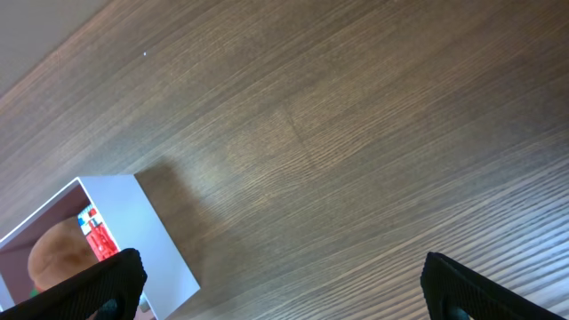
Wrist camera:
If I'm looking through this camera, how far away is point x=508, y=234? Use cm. 31.8 cm
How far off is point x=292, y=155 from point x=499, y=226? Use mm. 248 mm
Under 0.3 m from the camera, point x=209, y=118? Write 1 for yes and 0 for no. 0
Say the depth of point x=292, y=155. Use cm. 37.0 cm
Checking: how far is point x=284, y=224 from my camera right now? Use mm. 370 mm
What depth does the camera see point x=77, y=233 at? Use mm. 360 mm
